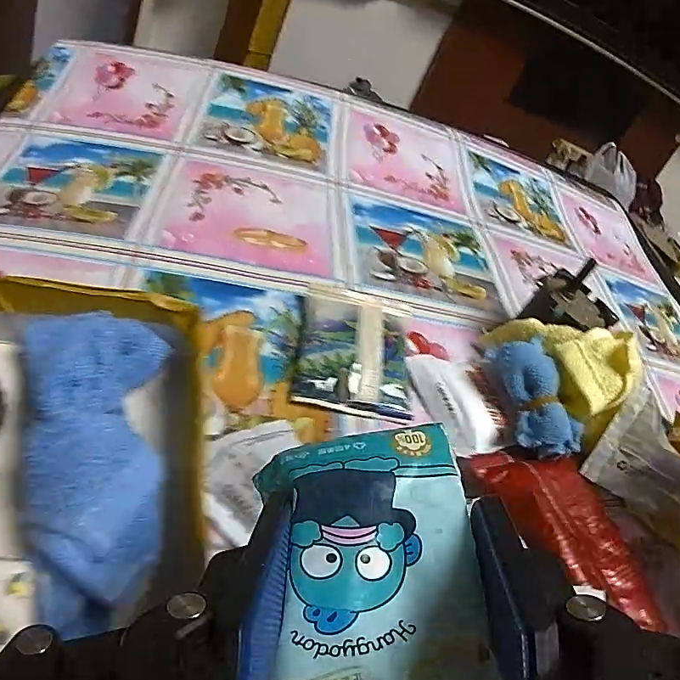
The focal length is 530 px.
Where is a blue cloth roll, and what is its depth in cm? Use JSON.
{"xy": [537, 399], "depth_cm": 29.8}
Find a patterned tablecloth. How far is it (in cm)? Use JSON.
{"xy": [253, 204], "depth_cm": 37.8}
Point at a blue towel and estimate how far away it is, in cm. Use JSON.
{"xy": [82, 458], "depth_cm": 16.6}
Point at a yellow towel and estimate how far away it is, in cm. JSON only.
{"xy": [592, 369], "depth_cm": 30.7}
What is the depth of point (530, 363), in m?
0.30
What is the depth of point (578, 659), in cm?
6.7
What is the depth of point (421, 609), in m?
0.09
